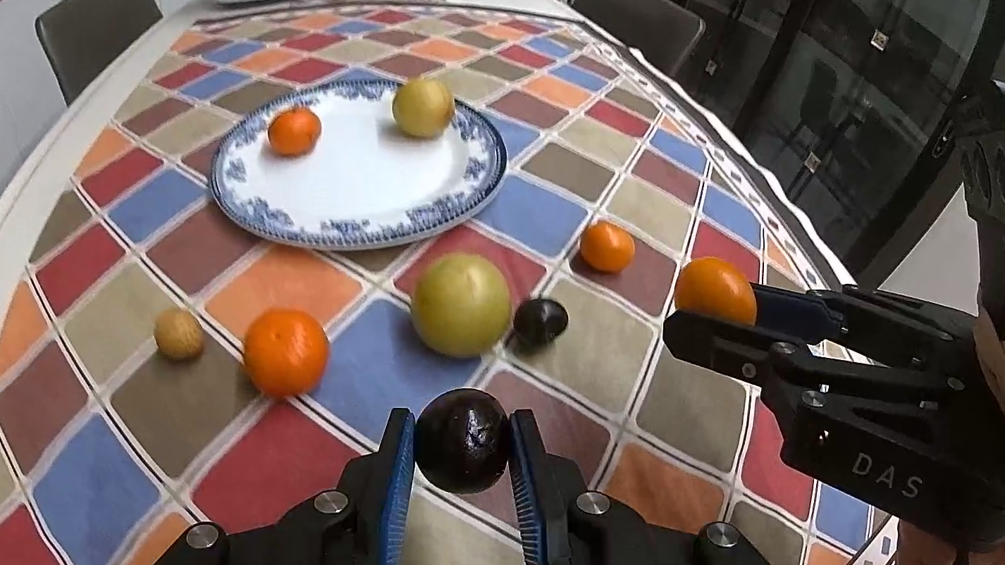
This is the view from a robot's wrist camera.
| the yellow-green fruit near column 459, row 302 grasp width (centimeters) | 4.6 |
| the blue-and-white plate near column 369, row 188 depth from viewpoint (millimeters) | 278 |
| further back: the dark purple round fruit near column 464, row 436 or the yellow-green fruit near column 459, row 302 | yellow-green fruit |
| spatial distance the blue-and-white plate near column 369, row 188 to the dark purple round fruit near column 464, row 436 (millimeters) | 215 |
